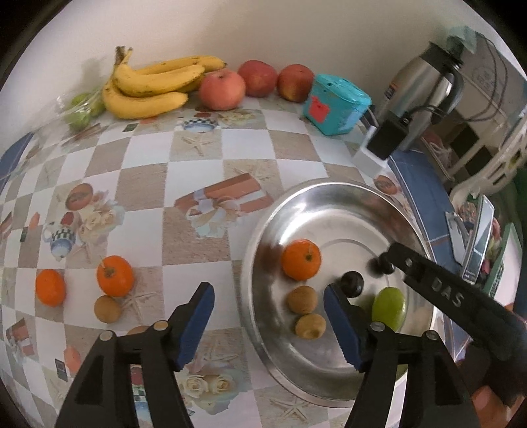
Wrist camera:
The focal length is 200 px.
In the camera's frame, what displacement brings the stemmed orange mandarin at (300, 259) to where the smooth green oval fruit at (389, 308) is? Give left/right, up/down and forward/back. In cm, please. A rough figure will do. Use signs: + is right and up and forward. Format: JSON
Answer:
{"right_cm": 9, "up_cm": -5, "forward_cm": -1}
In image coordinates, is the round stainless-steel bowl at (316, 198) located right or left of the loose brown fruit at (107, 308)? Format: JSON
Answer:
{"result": "right"}
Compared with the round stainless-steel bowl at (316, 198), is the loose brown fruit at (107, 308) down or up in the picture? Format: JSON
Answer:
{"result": "down"}
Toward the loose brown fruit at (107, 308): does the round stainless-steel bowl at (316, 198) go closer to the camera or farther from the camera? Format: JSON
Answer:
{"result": "closer"}
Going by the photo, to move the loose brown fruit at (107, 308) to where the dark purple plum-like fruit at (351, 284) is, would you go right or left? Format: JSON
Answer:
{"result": "right"}
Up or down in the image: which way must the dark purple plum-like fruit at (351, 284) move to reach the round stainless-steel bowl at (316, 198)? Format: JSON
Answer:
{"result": "up"}
